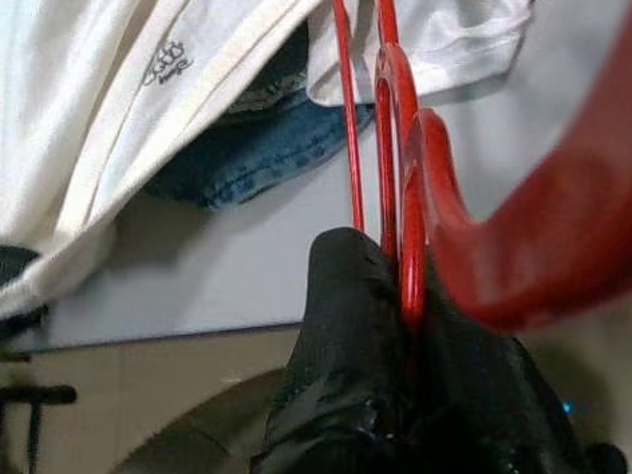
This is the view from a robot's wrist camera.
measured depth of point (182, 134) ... 20.3 cm.
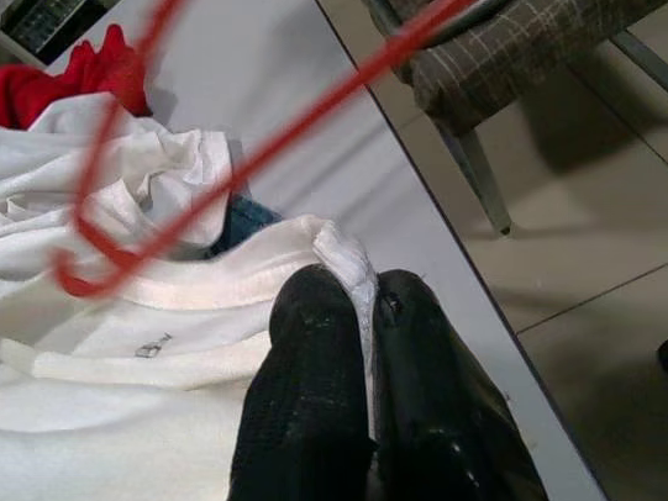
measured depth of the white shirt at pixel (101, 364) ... 16.0 cm.
